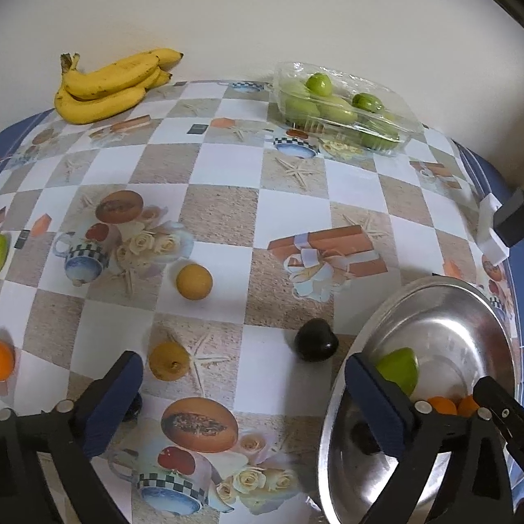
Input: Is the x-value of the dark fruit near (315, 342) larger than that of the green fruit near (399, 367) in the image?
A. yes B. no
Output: B. no
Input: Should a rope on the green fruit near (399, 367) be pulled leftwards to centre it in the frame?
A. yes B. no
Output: A. yes
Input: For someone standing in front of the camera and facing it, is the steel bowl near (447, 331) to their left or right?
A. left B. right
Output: A. left
